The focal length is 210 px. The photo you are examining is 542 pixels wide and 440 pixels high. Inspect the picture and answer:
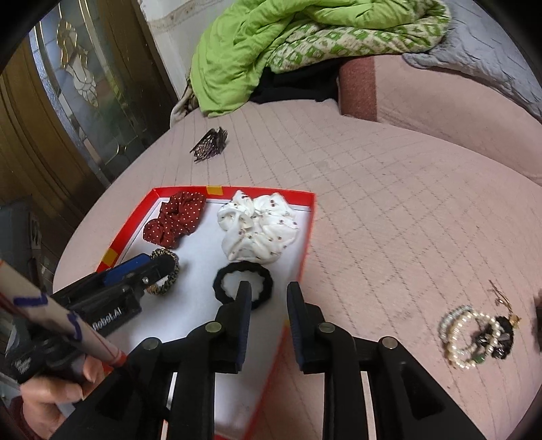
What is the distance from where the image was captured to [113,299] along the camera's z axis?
0.093m

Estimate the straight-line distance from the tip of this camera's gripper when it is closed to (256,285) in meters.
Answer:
0.068

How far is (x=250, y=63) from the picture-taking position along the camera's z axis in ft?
1.423

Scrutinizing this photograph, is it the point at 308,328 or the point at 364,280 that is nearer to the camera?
the point at 308,328

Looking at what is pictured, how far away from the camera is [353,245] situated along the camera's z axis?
20.9cm

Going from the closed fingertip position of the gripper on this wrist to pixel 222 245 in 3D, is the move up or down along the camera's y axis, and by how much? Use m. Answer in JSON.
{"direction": "up", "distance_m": 0.024}

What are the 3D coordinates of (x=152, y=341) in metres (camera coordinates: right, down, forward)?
(-0.046, 0.043, 0.067)

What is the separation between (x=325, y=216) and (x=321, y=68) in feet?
1.447

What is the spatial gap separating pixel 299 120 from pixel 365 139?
6.09 inches

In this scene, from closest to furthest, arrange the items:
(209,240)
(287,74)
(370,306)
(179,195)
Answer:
(370,306) → (209,240) → (179,195) → (287,74)

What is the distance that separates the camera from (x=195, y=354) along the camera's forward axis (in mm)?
62

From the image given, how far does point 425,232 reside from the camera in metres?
0.195

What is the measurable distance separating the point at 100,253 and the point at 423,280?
0.472 m

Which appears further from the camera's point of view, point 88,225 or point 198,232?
point 88,225

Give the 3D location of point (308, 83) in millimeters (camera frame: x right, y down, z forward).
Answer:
(111, -408, 449)

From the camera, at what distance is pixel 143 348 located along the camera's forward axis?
61 millimetres

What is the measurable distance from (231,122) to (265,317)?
0.466 metres

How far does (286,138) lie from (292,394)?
1.305ft

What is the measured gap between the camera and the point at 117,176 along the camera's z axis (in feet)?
2.462

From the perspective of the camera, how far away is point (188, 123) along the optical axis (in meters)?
0.544

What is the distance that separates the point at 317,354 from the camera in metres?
0.068

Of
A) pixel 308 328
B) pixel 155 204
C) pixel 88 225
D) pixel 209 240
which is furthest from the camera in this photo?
pixel 88 225

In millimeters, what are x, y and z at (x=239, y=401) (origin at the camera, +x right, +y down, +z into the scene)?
(-23, 138, 129)

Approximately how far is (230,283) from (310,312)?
0.406 ft

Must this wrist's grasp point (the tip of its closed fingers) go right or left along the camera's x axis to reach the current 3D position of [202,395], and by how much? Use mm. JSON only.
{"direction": "left", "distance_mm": 20}

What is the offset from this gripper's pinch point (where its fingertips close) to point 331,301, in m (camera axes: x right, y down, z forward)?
(0.058, 0.026, 0.050)
